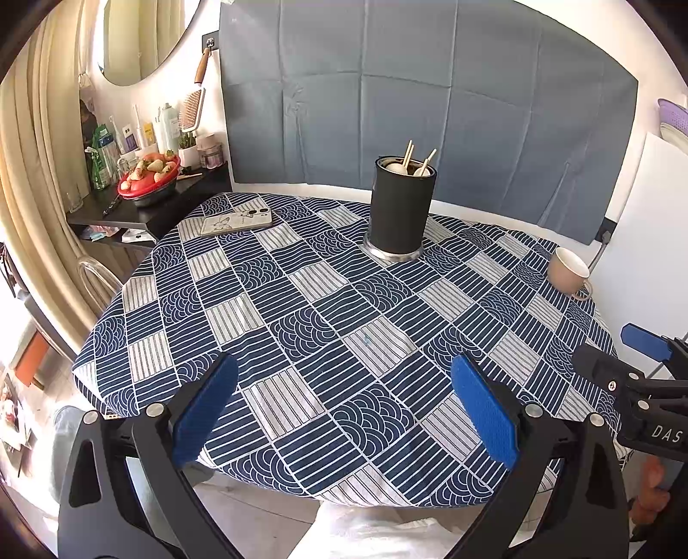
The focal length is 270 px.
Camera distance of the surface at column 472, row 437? 241 millimeters
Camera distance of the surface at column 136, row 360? 284 millimeters
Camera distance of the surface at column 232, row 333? 339 millimeters
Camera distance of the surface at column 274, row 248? 478 millimeters
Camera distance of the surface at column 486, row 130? 484 millimeters
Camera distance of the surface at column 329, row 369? 310 millimeters
